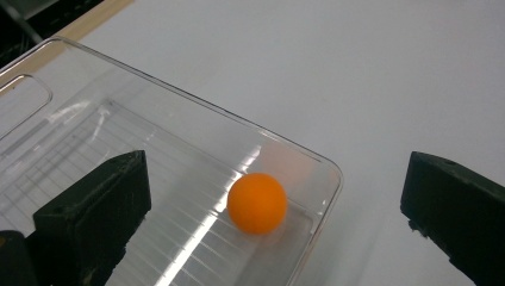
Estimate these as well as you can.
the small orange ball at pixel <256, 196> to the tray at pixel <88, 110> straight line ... 22.5 centimeters
